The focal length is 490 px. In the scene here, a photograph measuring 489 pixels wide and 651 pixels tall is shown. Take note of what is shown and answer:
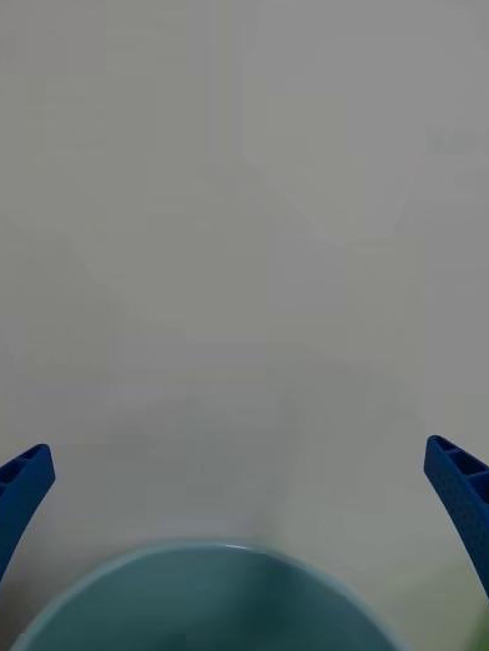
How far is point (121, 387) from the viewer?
193 millimetres

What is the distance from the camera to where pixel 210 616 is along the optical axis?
0.795 ft

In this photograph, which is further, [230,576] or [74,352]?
[230,576]

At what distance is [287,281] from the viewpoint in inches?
7.64

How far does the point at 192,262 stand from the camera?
182 millimetres

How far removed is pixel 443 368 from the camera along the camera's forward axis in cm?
23.4

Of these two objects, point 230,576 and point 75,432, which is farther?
point 230,576

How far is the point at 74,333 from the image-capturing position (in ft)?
0.588

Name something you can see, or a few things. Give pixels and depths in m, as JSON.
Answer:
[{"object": "light blue bin", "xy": [215, 632], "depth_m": 0.244}]

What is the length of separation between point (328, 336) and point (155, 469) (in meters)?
0.095

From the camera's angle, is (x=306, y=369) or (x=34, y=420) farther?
(x=306, y=369)

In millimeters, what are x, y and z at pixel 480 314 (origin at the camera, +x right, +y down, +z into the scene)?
(110, -5, 227)

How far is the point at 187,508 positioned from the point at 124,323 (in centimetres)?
9.8

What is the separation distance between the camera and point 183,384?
20.0 cm

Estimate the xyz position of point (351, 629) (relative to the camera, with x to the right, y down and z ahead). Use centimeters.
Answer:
(4.9, 13.8, 22.4)

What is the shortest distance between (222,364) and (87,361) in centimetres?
5.3

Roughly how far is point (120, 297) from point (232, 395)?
0.064 m

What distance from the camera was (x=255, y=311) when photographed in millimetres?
195
